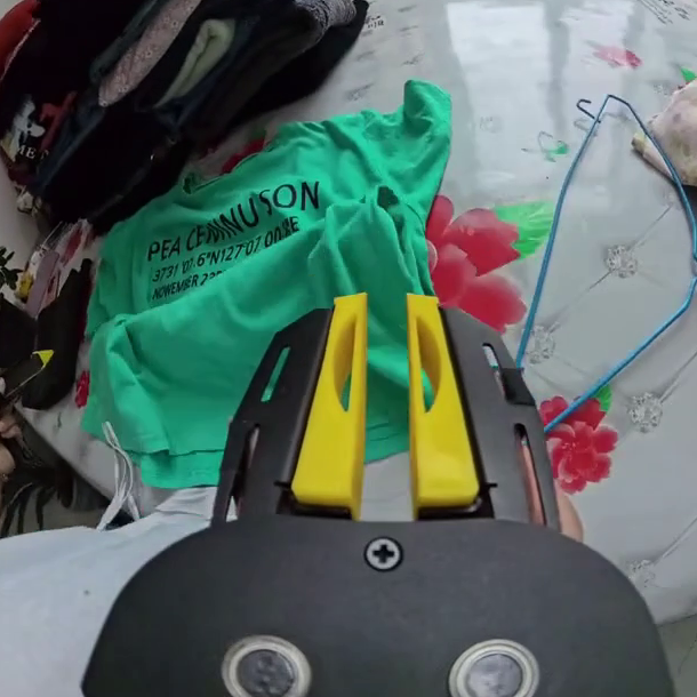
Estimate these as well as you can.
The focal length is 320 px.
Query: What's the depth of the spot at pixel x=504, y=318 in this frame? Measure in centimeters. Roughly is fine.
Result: It's about 26 cm away.
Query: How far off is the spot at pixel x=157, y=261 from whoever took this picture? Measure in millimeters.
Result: I'd estimate 482 mm.
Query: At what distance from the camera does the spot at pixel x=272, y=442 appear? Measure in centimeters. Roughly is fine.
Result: Estimated at 7 cm.
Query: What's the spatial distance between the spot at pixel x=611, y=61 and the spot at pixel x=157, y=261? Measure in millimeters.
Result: Close to 815 mm.
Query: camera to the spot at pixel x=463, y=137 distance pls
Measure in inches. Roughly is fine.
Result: 13 in or so.
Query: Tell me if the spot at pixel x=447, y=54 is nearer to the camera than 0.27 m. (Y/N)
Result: N
